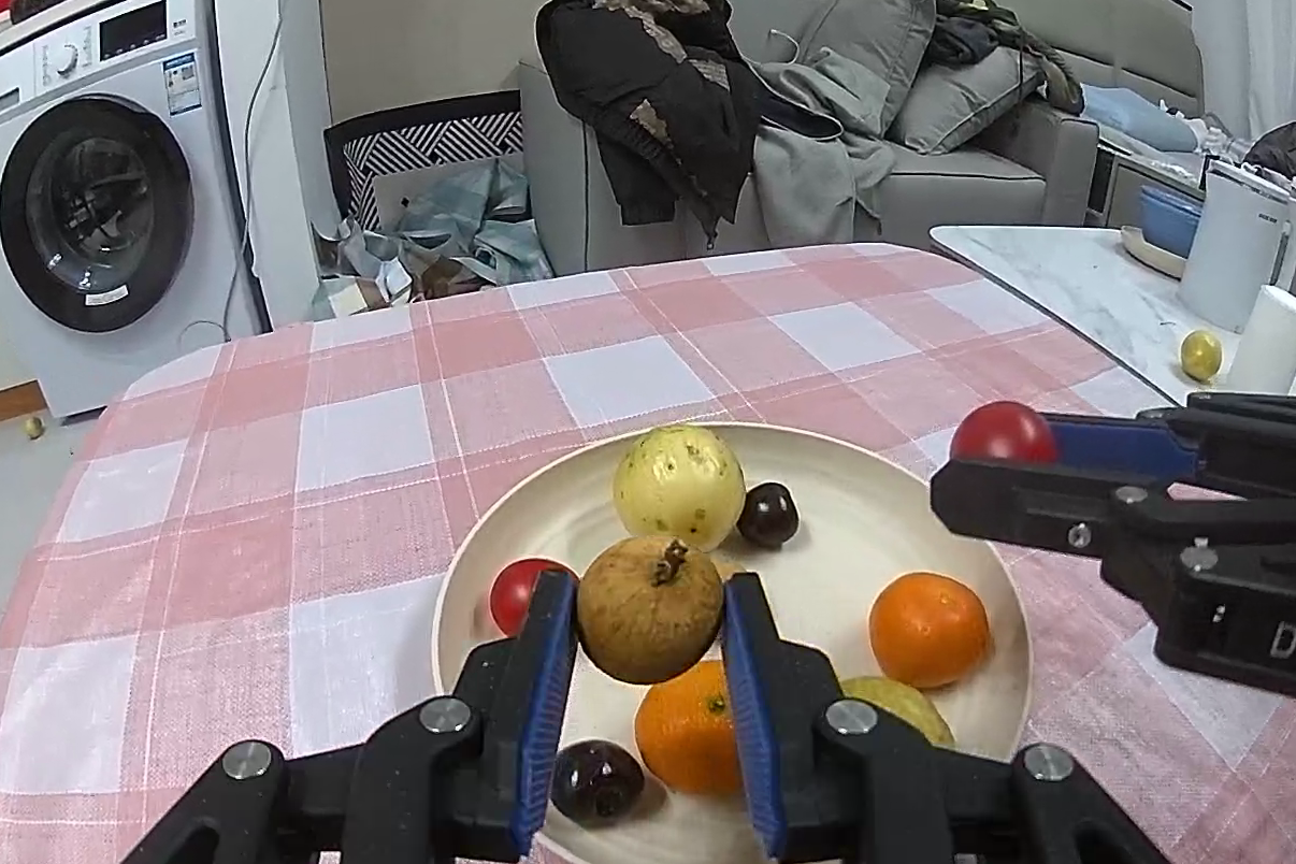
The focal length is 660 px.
Check whether the width of the brown round fruit at (651, 595) is under 0.06 metres. Write 1 for yes and 0 for no. 1
Looking at this photo, what's the depth of the yellow-green fruit at (1200, 353)? about 0.522 metres
Looking at this photo, what's the depth of the red tomato at (997, 430)? about 0.141 metres
